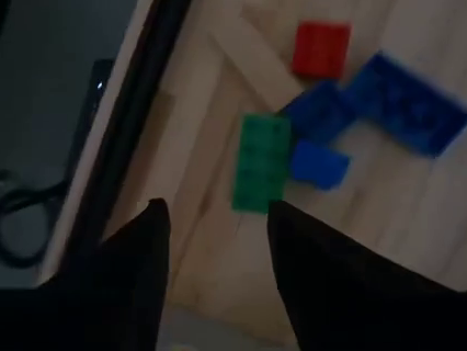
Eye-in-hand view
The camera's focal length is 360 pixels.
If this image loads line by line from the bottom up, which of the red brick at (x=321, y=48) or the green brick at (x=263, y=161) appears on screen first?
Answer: The green brick
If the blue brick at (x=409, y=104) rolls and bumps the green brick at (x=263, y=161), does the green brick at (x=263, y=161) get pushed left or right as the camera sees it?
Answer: Left
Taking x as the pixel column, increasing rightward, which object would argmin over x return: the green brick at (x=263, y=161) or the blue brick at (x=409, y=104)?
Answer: The green brick
